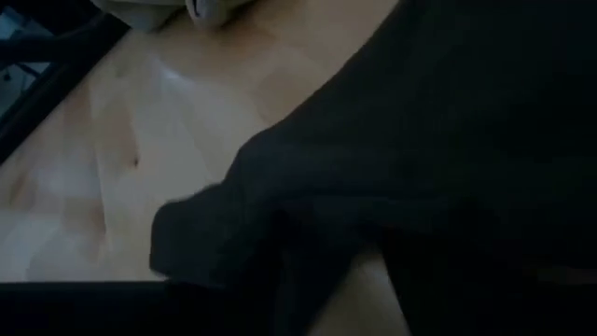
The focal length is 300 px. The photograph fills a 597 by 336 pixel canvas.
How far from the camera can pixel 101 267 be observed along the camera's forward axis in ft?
0.617

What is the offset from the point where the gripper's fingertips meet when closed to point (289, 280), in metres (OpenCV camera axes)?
(-0.015, 0.024, 0.007)

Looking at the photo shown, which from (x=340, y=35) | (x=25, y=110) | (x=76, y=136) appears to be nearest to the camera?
(x=340, y=35)

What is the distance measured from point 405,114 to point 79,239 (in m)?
0.232

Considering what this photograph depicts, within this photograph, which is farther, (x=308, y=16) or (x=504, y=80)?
(x=308, y=16)

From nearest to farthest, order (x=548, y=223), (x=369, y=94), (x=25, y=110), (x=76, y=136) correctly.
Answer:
(x=548, y=223)
(x=369, y=94)
(x=76, y=136)
(x=25, y=110)

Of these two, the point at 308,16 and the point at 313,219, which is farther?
the point at 308,16

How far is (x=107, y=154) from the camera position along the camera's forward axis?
25.1cm

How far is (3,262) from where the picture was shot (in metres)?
0.260

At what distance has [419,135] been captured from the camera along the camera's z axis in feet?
0.384

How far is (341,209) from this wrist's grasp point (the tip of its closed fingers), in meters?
0.008

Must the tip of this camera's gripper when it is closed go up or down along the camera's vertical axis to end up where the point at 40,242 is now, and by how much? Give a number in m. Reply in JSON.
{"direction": "down", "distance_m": 0.040}

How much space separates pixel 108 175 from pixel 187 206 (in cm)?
11.4

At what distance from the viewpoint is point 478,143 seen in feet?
0.346

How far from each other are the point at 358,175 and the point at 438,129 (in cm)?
3.5

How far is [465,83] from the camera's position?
0.382 feet

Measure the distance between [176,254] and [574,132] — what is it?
0.171 metres

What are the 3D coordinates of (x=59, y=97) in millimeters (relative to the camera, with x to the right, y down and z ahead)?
(-305, -91, 377)

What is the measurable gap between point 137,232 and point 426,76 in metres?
0.181

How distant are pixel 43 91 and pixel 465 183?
47.9cm

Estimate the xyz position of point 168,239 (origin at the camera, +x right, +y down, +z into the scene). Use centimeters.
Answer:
(-7.2, 3.8, 16.4)

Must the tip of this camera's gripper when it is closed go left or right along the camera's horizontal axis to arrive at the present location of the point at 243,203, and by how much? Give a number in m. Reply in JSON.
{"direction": "left", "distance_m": 0.037}

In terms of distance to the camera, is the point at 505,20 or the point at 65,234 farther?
the point at 65,234

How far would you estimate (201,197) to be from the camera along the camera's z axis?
0.530 ft

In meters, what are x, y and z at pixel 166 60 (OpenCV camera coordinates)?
(-0.123, -0.100, 0.275)

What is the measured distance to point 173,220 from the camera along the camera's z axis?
16.7cm

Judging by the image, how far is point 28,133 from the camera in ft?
1.257
